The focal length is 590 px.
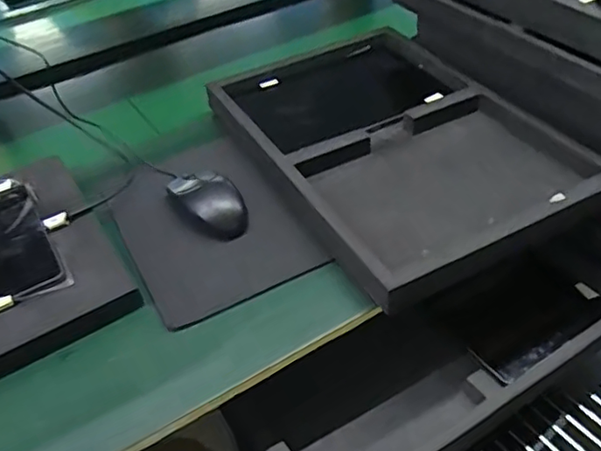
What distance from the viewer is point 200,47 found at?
1.036 meters

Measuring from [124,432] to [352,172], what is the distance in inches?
13.95

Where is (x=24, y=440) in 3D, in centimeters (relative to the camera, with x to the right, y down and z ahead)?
(-21.1, 16.5, 44.9)

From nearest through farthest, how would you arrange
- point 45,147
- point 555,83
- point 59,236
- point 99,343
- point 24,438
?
point 24,438, point 99,343, point 59,236, point 555,83, point 45,147

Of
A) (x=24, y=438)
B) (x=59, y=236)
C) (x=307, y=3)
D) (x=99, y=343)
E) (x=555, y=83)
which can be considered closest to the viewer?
(x=24, y=438)

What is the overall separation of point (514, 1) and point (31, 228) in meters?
0.575

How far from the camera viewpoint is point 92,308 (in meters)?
0.514

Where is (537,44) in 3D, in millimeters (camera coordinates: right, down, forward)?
(268, -205, 665)

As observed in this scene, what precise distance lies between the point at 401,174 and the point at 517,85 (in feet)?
0.609

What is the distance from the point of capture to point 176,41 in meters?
1.004

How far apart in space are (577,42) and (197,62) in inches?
25.34

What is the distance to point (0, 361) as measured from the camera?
48.6cm

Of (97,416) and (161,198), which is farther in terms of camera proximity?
(161,198)

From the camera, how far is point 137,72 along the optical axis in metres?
0.991

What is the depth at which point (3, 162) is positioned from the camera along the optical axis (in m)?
0.772

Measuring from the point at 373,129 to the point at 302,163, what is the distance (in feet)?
0.390

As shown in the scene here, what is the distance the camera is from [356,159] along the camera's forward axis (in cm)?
66.3

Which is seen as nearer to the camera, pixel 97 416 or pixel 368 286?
pixel 97 416

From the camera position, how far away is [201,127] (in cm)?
77.1

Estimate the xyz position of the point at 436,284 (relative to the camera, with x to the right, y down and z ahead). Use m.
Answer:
(0.120, 0.052, 0.520)

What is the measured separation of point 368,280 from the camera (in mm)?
529

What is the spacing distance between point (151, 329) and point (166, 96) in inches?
16.98

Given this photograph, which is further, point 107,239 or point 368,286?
point 107,239
